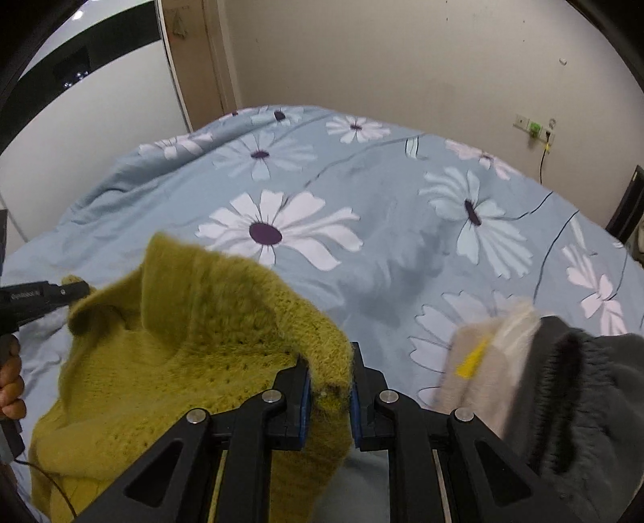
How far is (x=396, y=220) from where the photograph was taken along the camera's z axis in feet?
0.92

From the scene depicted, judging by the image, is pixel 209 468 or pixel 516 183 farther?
pixel 516 183

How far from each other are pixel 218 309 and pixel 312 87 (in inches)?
77.97

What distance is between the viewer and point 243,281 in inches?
5.13

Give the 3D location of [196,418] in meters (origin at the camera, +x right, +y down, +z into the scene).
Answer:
(-0.040, 0.043, 0.061)

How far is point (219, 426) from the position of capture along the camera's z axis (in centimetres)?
6.4

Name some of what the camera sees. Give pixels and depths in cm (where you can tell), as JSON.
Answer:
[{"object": "dark grey garment", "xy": [572, 394]}, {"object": "beige garment", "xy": [483, 354], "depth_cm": 15.4}, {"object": "mustard knit sweater", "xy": [169, 362]}, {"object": "bed", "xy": [387, 209], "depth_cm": 30.2}]

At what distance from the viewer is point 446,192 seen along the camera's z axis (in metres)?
0.32

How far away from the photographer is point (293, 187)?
1.187 ft

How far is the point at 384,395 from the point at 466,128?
1.54m

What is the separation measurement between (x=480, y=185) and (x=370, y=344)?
34.5cm

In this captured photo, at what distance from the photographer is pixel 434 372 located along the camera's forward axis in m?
0.19

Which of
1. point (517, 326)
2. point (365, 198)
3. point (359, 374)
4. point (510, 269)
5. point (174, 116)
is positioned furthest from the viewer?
point (174, 116)

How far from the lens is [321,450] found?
0.09 meters

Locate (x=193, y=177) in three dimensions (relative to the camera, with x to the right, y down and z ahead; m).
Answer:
(-0.278, -0.219, 0.436)

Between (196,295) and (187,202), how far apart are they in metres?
0.34

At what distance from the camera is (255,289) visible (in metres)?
0.13

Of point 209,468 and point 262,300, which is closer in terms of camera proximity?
point 209,468
